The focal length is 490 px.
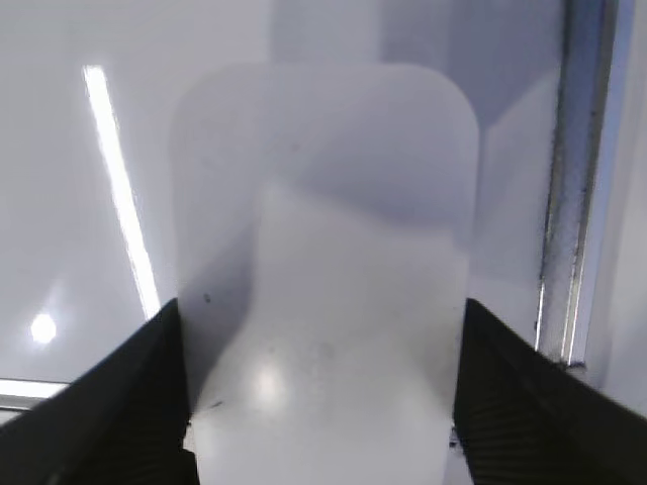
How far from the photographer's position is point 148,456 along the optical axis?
8.7 centimetres

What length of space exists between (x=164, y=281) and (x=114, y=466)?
0.516ft

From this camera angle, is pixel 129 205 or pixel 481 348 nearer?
pixel 481 348

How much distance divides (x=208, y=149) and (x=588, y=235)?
0.474ft

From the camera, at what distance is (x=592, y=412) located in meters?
0.072

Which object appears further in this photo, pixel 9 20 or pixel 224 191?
pixel 9 20

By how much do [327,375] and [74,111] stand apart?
0.512 ft

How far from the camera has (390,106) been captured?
3.64 inches

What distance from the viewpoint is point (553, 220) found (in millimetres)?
180

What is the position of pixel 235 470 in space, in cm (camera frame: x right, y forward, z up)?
(-2.1, 11.7, -5.8)

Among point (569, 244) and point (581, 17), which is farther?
point (569, 244)

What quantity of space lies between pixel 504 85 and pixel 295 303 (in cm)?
11.3

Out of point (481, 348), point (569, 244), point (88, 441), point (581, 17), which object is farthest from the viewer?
point (569, 244)

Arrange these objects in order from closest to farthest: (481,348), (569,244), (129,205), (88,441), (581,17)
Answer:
(88,441) < (481,348) < (581,17) < (569,244) < (129,205)

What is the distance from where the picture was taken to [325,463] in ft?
0.382

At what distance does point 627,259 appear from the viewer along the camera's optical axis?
188mm

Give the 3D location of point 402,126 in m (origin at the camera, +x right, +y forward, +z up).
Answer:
(0.014, 0.093, 0.018)

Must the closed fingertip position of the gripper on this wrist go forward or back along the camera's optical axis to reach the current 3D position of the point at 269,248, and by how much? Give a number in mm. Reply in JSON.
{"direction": "back", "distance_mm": 23}

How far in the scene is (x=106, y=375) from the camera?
8.4 centimetres

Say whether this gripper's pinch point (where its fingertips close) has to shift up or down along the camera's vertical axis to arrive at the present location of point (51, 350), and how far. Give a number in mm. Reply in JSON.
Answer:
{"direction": "down", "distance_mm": 39}

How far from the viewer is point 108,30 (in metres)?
0.183

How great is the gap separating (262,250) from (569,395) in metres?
0.058

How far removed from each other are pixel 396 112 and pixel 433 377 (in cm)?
5.8

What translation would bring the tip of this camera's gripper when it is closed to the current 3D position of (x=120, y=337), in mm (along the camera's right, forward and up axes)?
(-99, 123, -30)

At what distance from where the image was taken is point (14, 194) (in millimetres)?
219

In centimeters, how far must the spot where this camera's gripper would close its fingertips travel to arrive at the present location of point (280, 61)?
10.2

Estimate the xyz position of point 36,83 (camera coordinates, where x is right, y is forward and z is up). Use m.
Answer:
(-0.113, 0.196, 0.055)
